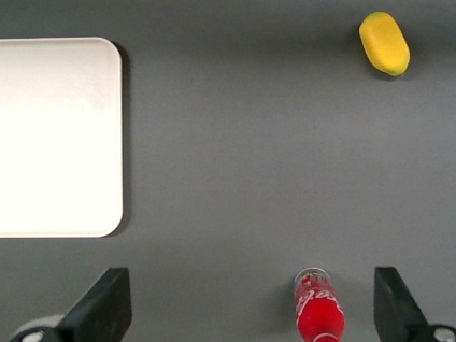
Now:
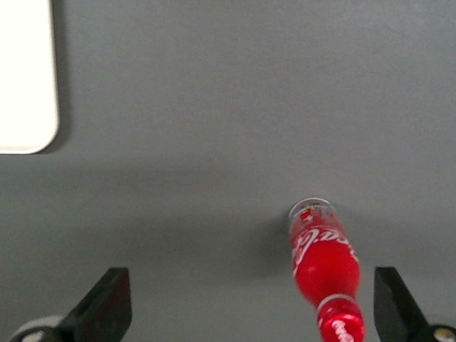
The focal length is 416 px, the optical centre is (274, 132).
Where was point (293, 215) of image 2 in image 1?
[296, 281]
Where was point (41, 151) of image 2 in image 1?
[109, 234]
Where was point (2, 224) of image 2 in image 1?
[75, 291]
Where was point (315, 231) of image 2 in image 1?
[312, 292]
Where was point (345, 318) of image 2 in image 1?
out of view
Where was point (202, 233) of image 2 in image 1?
[228, 297]
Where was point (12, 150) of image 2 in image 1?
[87, 233]
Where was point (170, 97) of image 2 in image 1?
[204, 192]
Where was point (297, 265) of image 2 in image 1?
[298, 316]
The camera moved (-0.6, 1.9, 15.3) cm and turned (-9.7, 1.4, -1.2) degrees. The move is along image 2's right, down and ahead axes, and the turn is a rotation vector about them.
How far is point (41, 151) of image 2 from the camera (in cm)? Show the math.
Match in image 1: (109, 234)
Lens distortion: small
With the camera's turn undone = (109, 234) rotated by (9.7, -1.4, 1.2) degrees = (100, 159)
Shift in x = 100 - 41 = 59 px
Pixels from centre = 100 - 274 = -174 px
Depth = (focal length * move right - pixels from centre * move ahead) / shift = (416 * (-0.6) - (-174) * 15.3) / 59 = (-249.6 - (-2662.2)) / 59 = 2412.6 / 59 = 40.9 cm
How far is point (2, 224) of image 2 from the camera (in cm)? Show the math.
Match in image 1: (75, 291)
Lens distortion: small
With the camera's turn undone = (75, 291) rotated by (9.7, -1.4, 1.2) degrees = (70, 212)
Shift in x = 70 - 2 = 68 px
Pixels from centre = 70 - 274 = -204 px
Depth = (focal length * move right - pixels from centre * move ahead) / shift = (416 * (-0.6) - (-204) * 15.3) / 68 = (-249.6 - (-3121.2)) / 68 = 2871.6 / 68 = 42.2 cm
